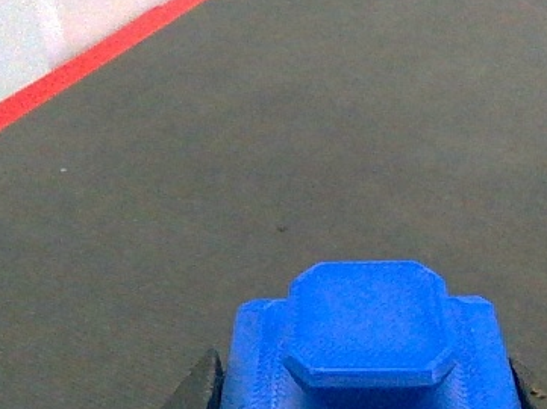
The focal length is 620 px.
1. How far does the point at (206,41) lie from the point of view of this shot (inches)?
I'd estimate 26.4 inches.
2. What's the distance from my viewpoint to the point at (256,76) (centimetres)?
Looks like 59.9 centimetres.
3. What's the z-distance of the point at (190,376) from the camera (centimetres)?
8.4 centimetres or so.
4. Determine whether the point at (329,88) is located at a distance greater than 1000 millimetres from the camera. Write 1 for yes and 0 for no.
0
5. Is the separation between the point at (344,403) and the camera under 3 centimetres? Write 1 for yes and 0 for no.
0
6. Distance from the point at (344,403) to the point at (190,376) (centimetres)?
That's roughly 2.5 centimetres.
